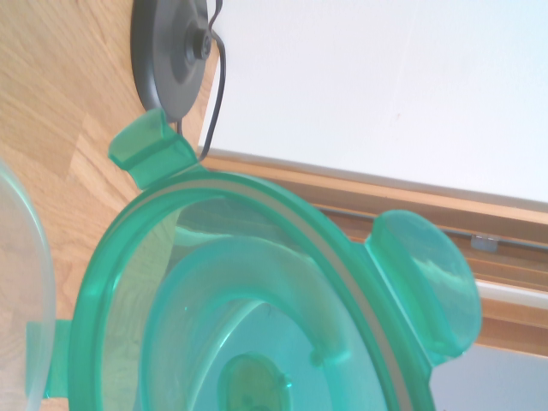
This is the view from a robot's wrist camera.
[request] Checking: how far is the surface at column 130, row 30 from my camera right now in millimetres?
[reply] I'd estimate 408 millimetres.
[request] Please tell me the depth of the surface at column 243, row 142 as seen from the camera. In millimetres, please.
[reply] Depth: 772 millimetres.
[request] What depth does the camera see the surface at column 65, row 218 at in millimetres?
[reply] It's roughly 360 millimetres from the lens.
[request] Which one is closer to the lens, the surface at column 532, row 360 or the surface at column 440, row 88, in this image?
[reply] The closer one is the surface at column 440, row 88.
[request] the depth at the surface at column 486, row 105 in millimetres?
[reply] About 649 millimetres.
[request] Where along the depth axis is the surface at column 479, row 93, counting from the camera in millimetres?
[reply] It's about 637 millimetres away.
